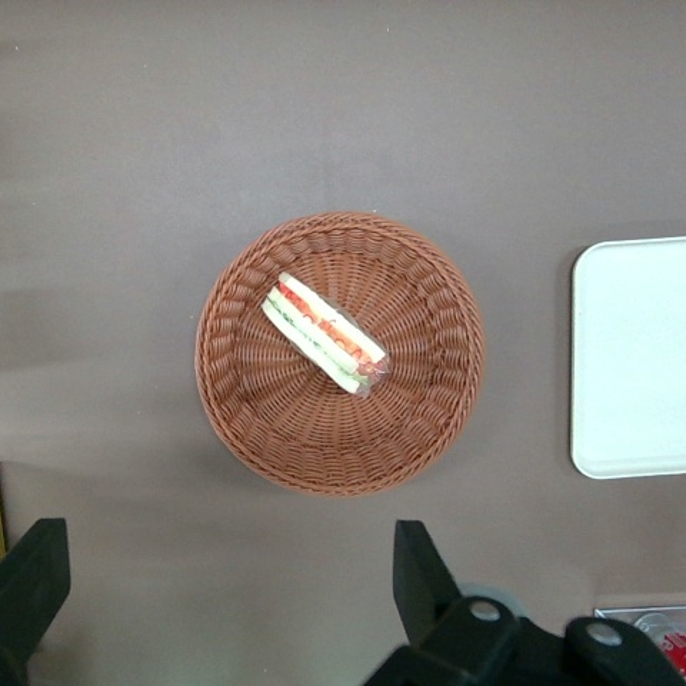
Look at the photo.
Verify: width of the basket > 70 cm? No.
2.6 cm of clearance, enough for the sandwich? No.
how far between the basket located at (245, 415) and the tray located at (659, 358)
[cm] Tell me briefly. The distance is about 46.3 cm.
